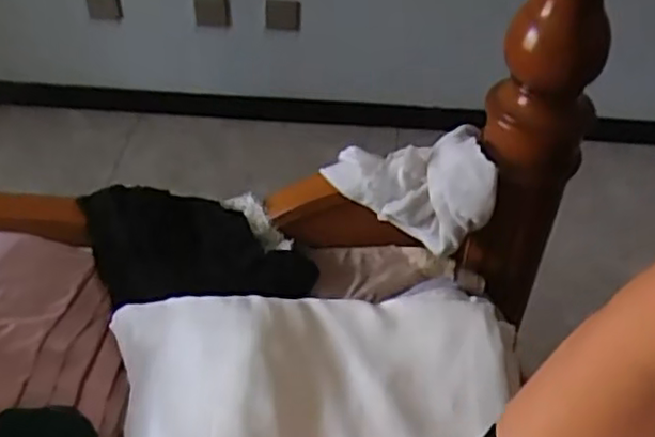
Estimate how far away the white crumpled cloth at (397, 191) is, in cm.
87.2
